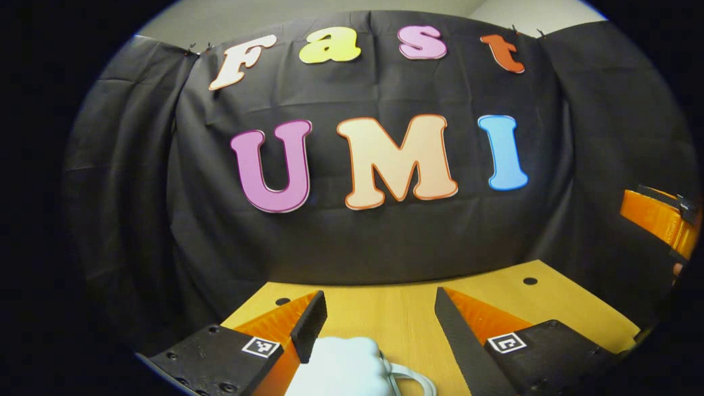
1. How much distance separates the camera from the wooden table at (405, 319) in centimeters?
47.2 centimeters or so.
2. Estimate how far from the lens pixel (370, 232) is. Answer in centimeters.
63.2 centimeters.
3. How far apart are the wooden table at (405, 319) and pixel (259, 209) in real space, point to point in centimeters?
Just about 56.7 centimeters.
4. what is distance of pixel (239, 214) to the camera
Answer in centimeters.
It's roughly 66.5 centimeters from the lens.
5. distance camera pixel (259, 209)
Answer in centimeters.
It's about 65.3 centimeters away.
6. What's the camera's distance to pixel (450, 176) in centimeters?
The depth is 58.5 centimeters.
